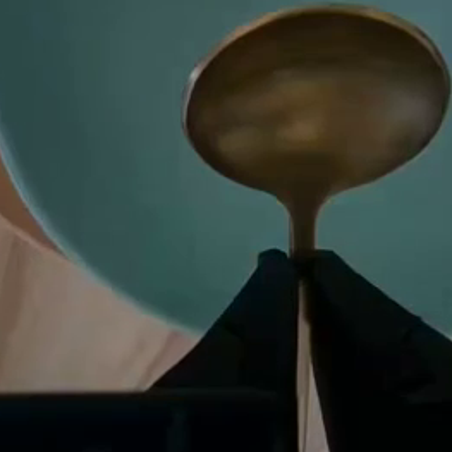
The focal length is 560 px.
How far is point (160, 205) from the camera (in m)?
0.13
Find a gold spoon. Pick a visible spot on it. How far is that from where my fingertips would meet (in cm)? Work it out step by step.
Where the fingertips would meet: at (305, 286), depth ≈ 11.0 cm
Gold spoon: at (320, 93), depth ≈ 10.7 cm
Ahead = object depth - fingertip depth = 10.7 - 11.0 = -0.3 cm
Right of the fingertips ≈ 0.3 cm
Down from the fingertips ≈ -3.7 cm
Straight-line distance = sqrt(ahead^2 + right^2 + down^2) = sqrt((-0.3)^2 + 0.3^2 + (-3.7)^2) = 3.7 cm
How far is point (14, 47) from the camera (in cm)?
9.6
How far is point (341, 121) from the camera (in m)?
0.11
